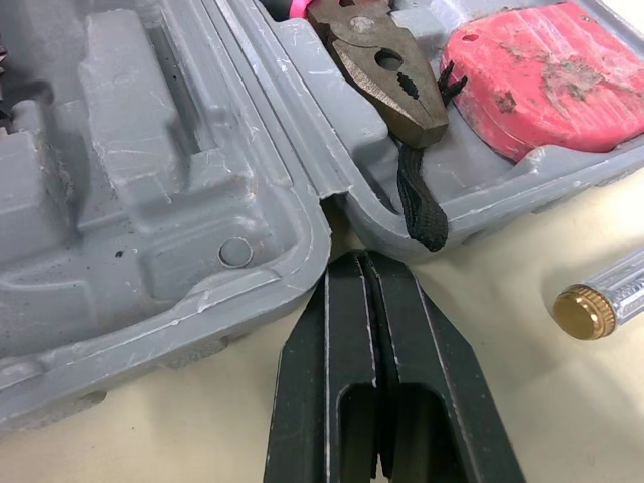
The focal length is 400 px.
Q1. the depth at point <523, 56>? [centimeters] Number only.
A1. 11.2

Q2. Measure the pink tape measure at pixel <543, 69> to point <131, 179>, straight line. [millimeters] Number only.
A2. 112

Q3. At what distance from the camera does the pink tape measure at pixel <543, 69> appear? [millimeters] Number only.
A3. 110

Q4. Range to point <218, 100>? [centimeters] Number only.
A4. 9.7

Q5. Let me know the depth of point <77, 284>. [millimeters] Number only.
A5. 87

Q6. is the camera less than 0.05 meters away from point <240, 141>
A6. no

